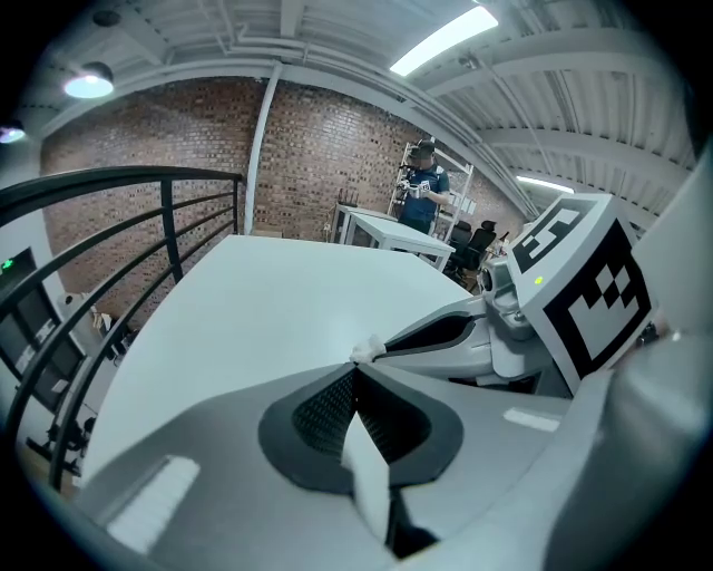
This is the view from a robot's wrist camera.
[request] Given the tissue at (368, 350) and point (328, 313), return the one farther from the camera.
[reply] point (328, 313)
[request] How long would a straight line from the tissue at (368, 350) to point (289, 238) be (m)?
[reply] 2.637
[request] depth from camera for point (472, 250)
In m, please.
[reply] 2.202
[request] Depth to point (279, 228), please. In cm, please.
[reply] 231.4
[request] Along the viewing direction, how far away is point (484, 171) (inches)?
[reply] 113.2
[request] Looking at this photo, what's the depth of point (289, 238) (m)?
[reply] 2.442
